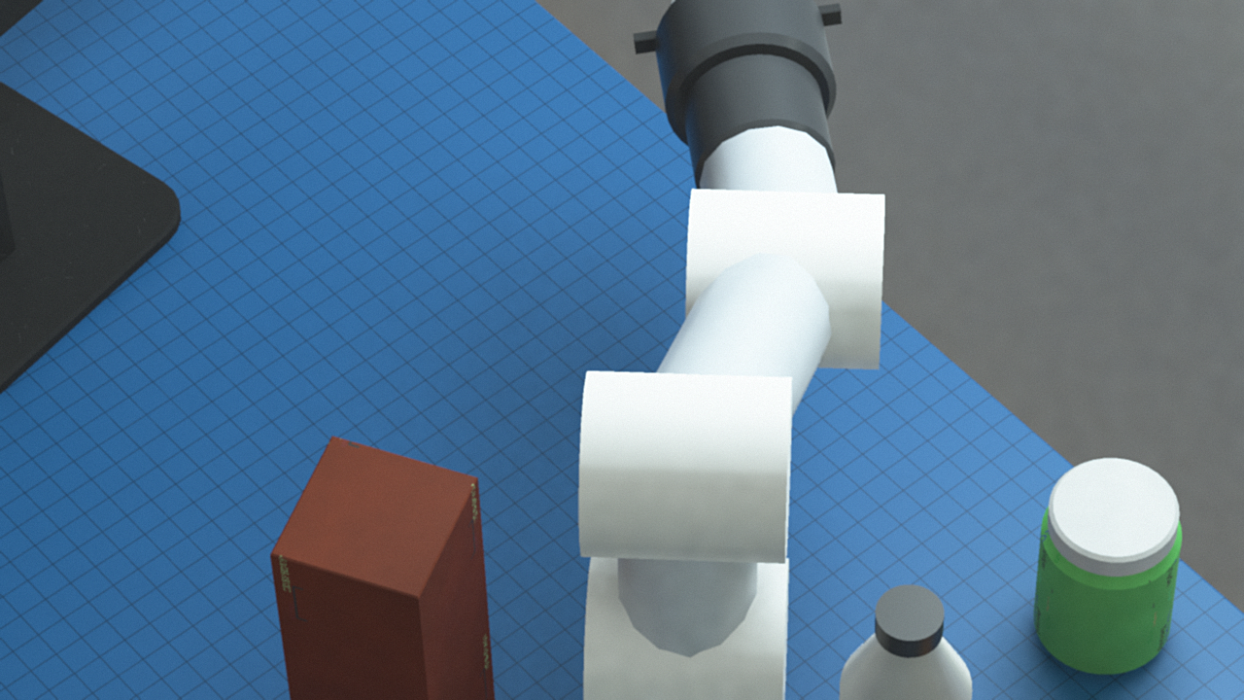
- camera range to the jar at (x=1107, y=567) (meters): 2.1
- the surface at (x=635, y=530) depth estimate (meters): 1.9
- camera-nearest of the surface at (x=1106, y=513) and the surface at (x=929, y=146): surface at (x=1106, y=513)
